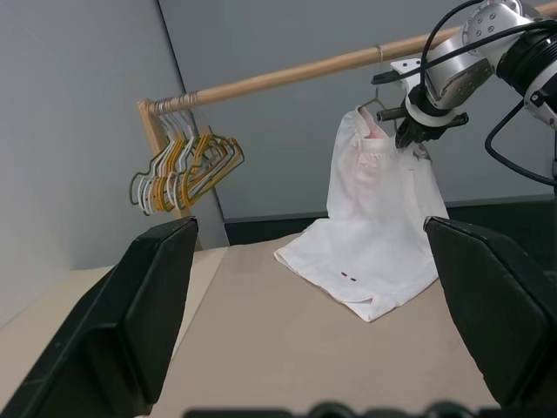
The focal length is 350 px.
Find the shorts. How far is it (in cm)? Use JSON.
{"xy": [373, 227], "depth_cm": 61.6}
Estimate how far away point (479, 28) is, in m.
0.34
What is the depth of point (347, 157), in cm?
61.3
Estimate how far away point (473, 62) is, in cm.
35.5
